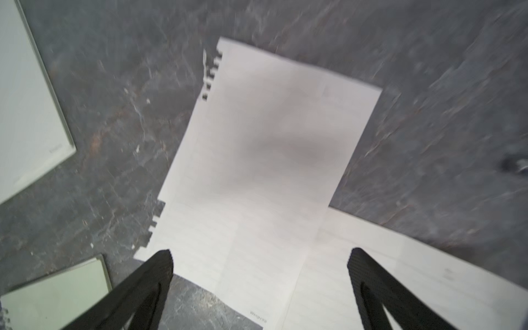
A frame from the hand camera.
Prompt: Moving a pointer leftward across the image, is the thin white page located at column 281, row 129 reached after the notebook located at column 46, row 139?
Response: no

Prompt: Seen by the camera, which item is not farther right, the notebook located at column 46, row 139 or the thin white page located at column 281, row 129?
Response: the notebook

